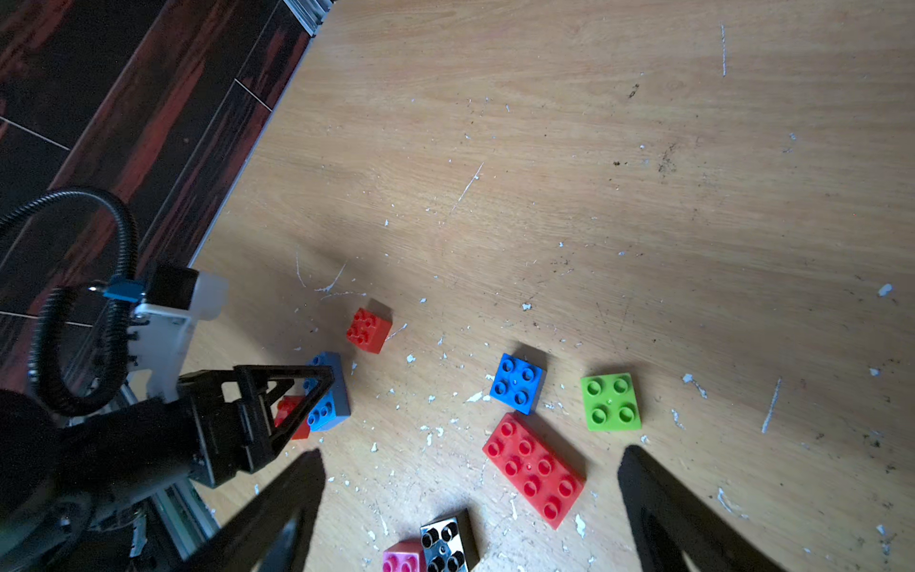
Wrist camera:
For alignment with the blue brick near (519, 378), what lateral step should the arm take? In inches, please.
right by 1.6 in

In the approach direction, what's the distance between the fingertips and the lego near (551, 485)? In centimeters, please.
approximately 6.8 cm

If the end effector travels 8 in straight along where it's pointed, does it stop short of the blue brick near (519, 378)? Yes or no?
no

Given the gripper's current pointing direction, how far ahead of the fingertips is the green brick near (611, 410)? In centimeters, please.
approximately 8.7 cm

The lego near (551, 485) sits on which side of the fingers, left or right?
right

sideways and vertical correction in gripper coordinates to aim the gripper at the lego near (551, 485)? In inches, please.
right by 2.2 in, then down by 4.4 in

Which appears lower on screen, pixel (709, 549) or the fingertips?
pixel (709, 549)

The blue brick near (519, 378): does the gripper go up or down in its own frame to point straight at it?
down

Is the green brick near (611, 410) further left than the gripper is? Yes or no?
no

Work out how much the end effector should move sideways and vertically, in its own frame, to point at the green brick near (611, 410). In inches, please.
right by 3.7 in, then down by 2.8 in

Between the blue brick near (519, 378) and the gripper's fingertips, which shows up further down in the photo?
the gripper's fingertips

